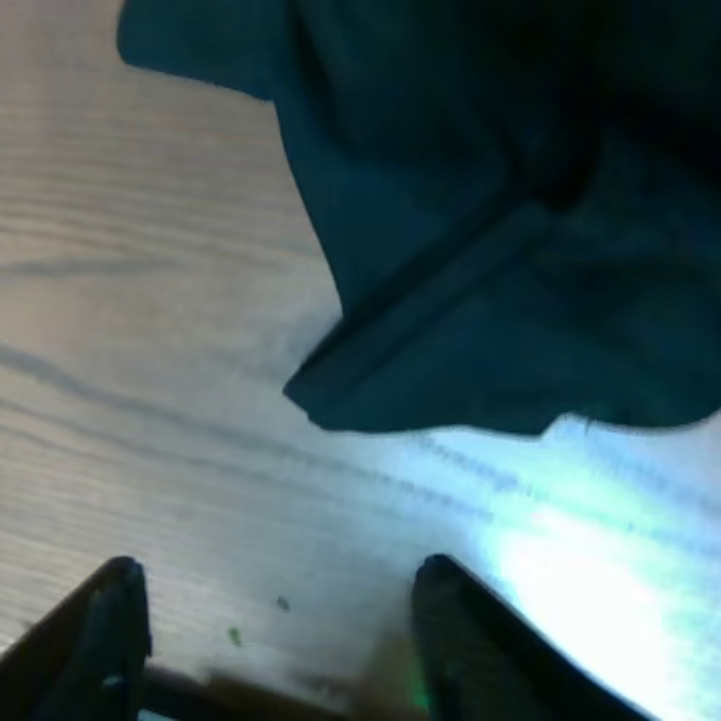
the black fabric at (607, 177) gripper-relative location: 10.4 cm right; 3.5 cm up; 13.8 cm forward
